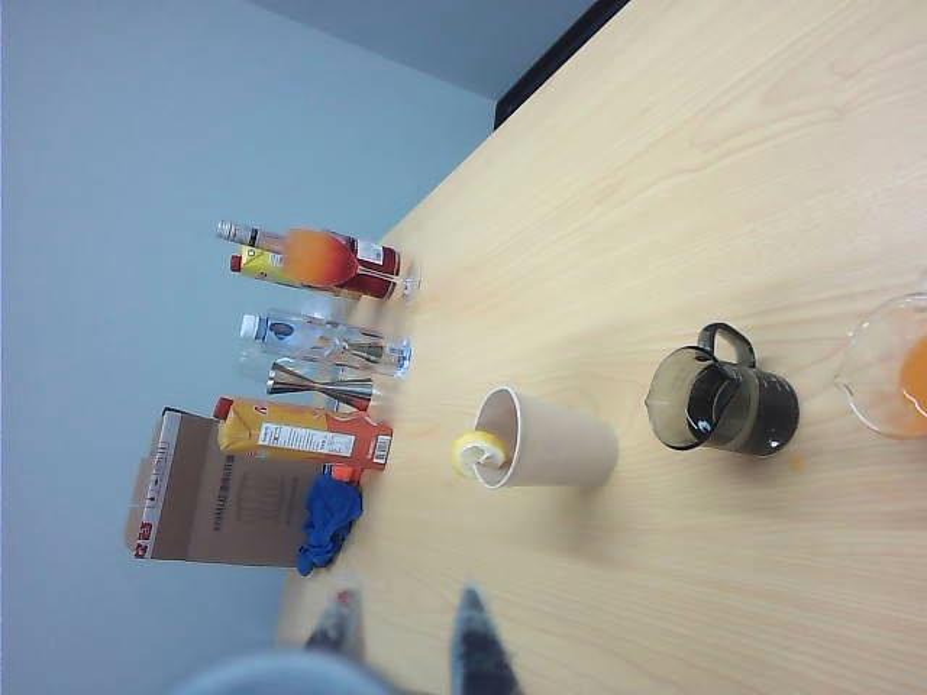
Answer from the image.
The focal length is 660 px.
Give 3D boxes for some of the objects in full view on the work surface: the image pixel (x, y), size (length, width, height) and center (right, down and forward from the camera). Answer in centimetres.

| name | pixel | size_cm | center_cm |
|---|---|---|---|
| dark glass measuring cup | [694, 398] | [6.7, 5.6, 5.8] | [15.4, 3.1, 38.0] |

